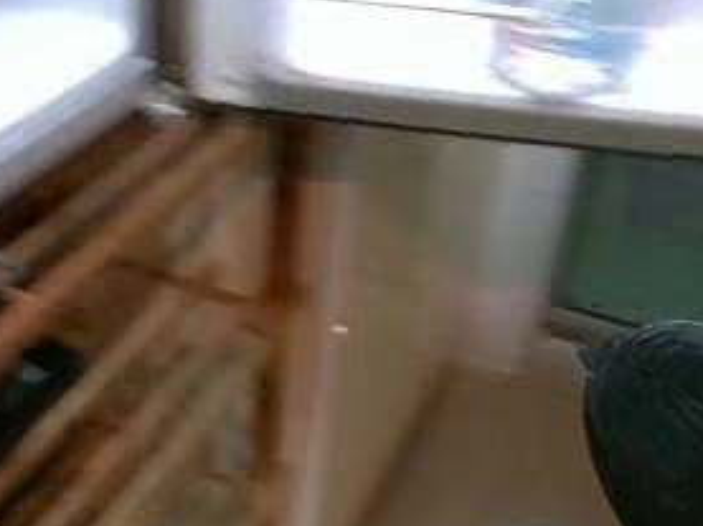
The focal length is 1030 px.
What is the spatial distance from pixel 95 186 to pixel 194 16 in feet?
0.349

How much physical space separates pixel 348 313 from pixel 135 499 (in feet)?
0.841

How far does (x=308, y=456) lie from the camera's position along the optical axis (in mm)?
841

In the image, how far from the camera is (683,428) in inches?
3.50

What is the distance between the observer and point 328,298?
2.546ft

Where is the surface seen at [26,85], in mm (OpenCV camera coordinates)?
(-168, -92, 510)

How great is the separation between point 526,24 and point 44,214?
248 millimetres

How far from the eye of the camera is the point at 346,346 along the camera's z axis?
2.665 ft

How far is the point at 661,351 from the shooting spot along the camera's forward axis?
9.3 cm

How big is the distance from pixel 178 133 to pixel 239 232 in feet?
0.447

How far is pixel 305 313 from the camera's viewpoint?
776 mm

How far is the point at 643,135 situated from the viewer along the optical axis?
0.489 m

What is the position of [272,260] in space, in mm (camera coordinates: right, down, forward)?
(-60, -2, 754)

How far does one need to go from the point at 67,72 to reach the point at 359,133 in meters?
0.228

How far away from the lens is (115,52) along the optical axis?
546mm

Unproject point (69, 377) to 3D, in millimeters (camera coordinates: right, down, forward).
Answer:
(-146, 59, 516)

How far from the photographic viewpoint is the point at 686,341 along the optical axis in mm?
91
